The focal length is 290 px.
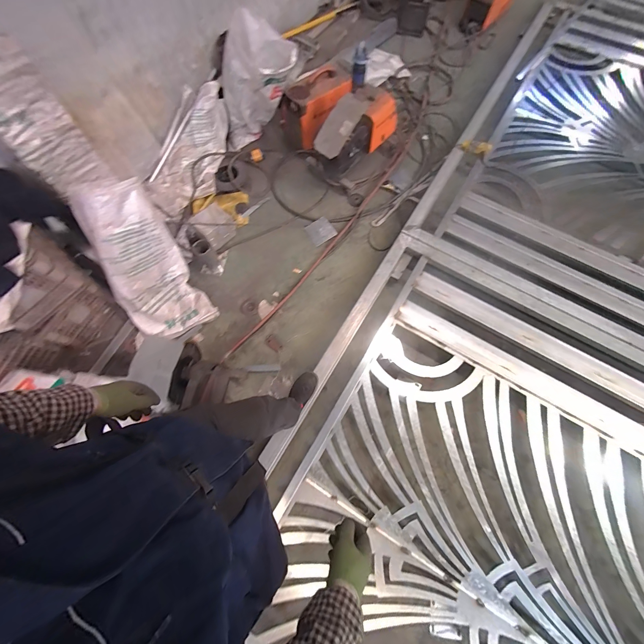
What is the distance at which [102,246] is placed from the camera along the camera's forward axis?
3.708ft

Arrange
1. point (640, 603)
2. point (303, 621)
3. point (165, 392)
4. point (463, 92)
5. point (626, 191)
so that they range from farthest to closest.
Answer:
point (463, 92), point (626, 191), point (640, 603), point (165, 392), point (303, 621)

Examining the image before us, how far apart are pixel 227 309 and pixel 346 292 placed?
2.157 ft

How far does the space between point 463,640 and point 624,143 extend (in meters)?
2.653

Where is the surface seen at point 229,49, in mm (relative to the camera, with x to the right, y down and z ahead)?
(-472, -1389, 1452)

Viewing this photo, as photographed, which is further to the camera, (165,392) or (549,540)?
(549,540)

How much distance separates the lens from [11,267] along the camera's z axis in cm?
101.5

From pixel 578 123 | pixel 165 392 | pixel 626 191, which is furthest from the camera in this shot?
pixel 578 123

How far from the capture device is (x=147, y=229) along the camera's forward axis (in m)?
1.209

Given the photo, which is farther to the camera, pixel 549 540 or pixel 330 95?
pixel 330 95

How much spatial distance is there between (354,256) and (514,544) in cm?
149.1

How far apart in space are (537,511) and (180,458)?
57.42 inches

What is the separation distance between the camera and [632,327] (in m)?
1.352

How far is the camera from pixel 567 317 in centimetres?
138.8

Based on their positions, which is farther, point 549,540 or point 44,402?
point 549,540

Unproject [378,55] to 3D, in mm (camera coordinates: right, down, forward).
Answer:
(402, -1888, 2017)

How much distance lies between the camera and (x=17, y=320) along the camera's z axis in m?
1.169

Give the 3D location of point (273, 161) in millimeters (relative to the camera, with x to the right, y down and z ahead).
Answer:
(-304, -1006, 1789)

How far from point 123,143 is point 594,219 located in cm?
260.7

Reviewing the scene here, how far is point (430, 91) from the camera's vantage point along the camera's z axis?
76.29 inches

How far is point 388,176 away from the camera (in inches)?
68.95

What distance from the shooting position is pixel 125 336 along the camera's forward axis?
4.857 feet

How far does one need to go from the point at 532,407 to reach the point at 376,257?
1.050 meters
